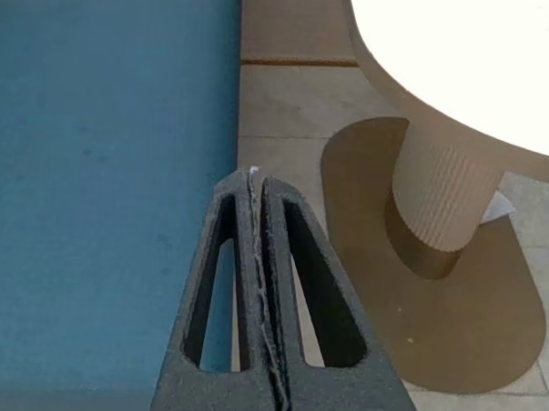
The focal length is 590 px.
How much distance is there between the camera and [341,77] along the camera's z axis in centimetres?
163.0

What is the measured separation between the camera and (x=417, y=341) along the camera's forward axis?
1.109 m

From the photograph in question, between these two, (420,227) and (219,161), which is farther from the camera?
(420,227)

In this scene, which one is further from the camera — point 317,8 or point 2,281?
point 317,8

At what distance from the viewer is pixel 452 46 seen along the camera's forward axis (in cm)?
43.1

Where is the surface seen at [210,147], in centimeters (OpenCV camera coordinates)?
(-8.3, -7.2, 74.0)

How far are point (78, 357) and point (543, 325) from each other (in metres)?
0.929

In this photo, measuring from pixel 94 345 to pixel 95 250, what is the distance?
4.52 inches

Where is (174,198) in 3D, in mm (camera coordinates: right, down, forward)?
(-117, -8, 673)

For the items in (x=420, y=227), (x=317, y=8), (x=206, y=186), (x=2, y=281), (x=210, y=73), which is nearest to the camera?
(x=2, y=281)

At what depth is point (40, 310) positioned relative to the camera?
549 millimetres

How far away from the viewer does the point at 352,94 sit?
1583 mm

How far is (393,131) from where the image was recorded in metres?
1.490

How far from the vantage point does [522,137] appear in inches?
14.46

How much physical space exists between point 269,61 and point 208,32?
758mm

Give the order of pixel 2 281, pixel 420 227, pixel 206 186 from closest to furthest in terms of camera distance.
pixel 2 281 → pixel 206 186 → pixel 420 227

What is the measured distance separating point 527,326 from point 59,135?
90.4cm

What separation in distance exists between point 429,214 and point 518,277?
26.3 centimetres

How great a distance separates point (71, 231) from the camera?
622 mm

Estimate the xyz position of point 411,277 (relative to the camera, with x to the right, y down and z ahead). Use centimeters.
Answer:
(26.2, 14.3, 120.4)

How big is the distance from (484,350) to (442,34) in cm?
81.2

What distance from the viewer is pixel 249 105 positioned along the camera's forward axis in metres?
1.527

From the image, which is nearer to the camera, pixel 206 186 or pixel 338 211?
pixel 206 186
